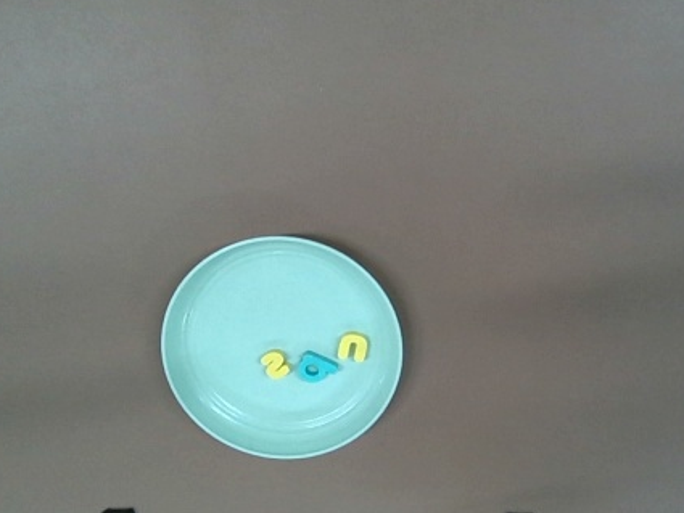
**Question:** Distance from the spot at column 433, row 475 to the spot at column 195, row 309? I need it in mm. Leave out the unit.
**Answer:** 264

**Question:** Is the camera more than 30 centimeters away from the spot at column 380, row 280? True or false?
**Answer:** True

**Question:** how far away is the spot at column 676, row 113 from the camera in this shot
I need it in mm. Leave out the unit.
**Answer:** 473

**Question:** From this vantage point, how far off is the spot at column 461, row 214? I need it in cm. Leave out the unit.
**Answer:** 50.1

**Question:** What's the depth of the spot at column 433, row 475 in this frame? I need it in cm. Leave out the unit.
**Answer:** 56.4

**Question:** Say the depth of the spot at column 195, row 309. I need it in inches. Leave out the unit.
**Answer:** 20.6

